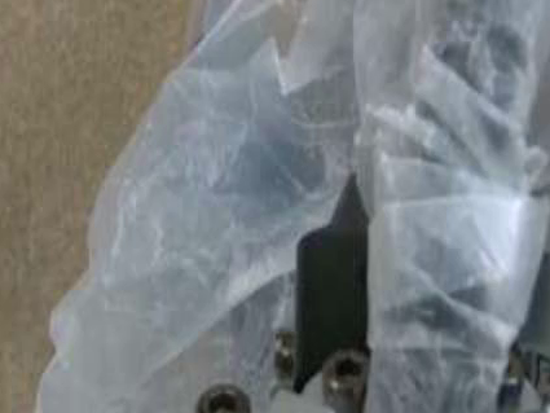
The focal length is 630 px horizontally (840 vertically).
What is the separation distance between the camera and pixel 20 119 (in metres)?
0.416

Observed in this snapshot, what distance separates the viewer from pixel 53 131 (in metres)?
0.415

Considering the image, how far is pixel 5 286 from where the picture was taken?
39.4 cm

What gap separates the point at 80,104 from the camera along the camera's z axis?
0.420 m

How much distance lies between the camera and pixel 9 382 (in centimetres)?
38.2

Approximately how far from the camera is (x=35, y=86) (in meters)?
0.421

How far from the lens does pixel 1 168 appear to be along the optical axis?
409 millimetres
